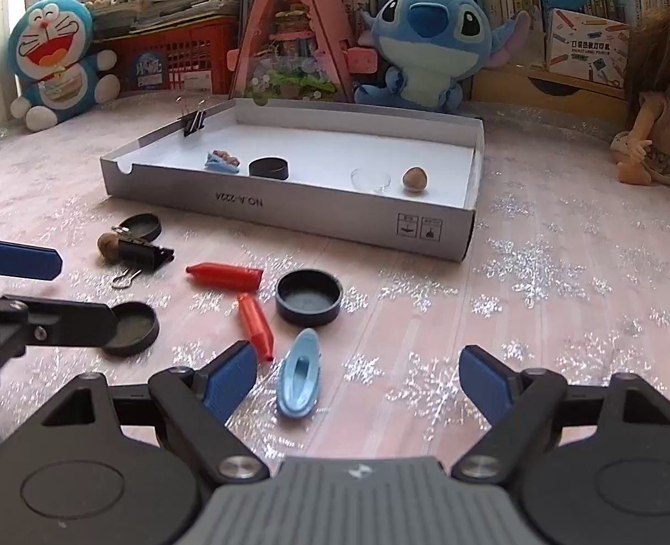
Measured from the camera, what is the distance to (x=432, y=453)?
14.4 cm

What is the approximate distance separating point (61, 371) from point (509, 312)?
0.764 ft

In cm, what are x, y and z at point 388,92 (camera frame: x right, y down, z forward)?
(6.4, -21.7, 46.4)

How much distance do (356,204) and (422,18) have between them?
0.303 metres

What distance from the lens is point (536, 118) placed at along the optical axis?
1.584 ft

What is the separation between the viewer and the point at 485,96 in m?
0.513

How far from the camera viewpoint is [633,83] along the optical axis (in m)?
0.374

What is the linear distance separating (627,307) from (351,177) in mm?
238

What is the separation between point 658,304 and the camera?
202 mm

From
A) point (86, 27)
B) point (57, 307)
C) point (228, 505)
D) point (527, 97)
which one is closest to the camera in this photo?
point (228, 505)

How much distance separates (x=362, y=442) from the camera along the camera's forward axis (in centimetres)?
14.9

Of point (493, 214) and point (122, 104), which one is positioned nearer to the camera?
point (493, 214)

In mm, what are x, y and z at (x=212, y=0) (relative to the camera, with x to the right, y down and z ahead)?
(-202, -423, 528)

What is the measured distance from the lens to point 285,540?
0.143 ft

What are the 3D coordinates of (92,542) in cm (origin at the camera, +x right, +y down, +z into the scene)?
(-3.2, 3.5, 3.8)

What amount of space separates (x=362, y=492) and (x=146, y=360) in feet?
0.514

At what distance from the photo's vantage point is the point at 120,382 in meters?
0.166

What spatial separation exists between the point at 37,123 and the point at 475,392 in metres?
0.785

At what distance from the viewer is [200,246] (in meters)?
0.258

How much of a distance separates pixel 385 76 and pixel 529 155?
0.693 feet

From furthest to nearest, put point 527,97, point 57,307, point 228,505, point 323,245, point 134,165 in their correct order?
point 527,97 > point 134,165 > point 323,245 > point 57,307 > point 228,505

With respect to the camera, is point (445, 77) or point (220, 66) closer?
point (445, 77)

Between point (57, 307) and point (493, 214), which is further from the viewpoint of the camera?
point (493, 214)
